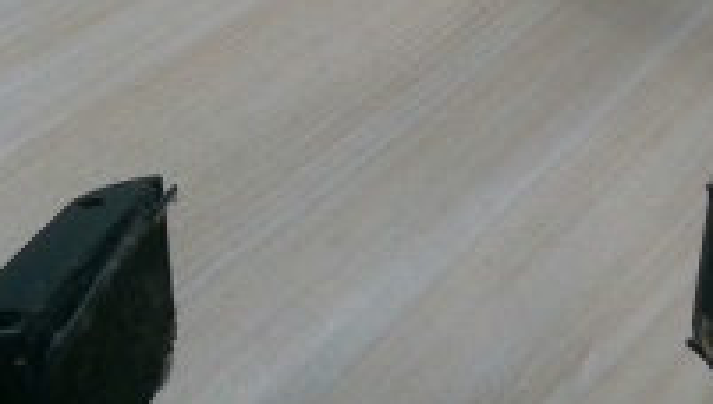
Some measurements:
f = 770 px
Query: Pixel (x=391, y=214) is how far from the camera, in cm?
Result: The depth is 15.4 centimeters.
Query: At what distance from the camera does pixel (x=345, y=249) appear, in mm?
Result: About 150 millimeters from the camera.
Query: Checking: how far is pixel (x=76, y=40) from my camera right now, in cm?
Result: The camera is 17.9 centimeters from pixel (x=76, y=40).
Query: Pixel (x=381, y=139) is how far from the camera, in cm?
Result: Its depth is about 16.5 centimeters.
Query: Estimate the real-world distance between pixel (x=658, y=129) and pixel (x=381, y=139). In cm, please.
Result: About 6.2 centimeters, straight-line.
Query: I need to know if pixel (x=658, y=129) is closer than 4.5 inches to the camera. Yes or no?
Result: no
